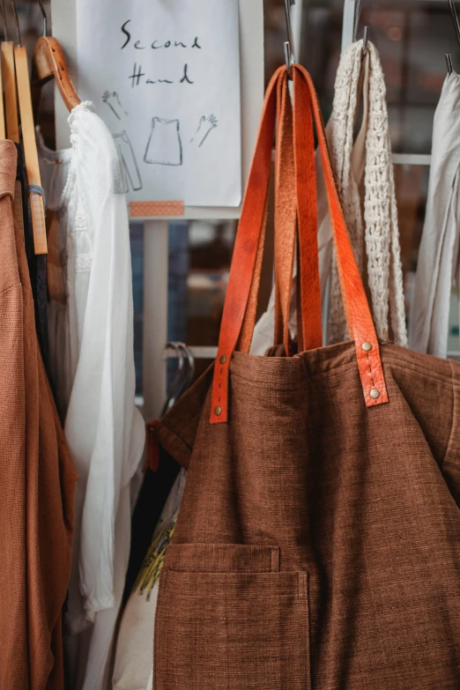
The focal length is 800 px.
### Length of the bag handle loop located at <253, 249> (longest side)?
422 millimetres

